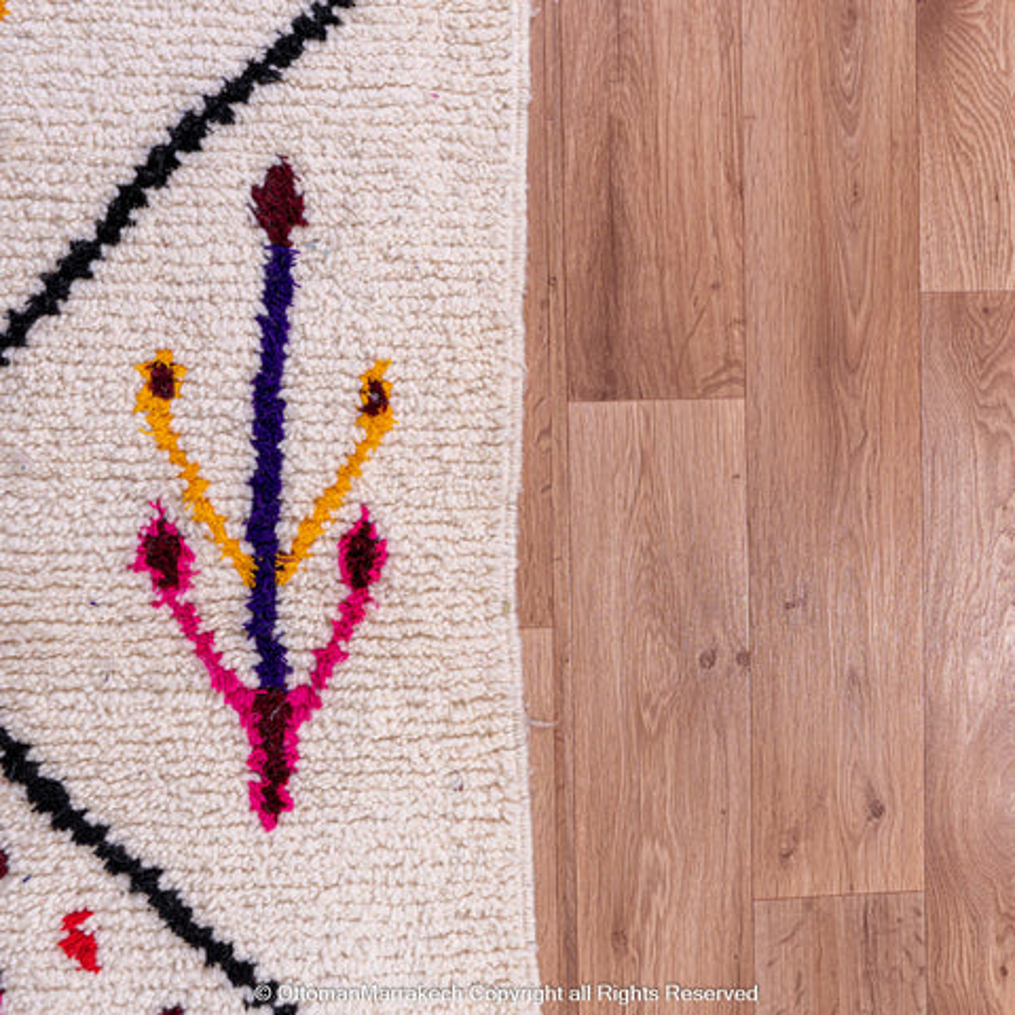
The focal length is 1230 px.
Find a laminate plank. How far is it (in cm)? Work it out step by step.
Pixel: (658, 696)
Edge pixels: (646, 1009), (654, 404)
Size in pixels = sqrt((654 - 646)^2 + (1009 - 404)^2) = 605 px
Real size: about 39.0 cm
Depth = focal length * real size / size in pixels = 1230 * 39.0 / 605 = 79.3 cm
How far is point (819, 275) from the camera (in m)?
0.804
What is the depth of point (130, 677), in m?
0.746
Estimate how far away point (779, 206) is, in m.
0.800
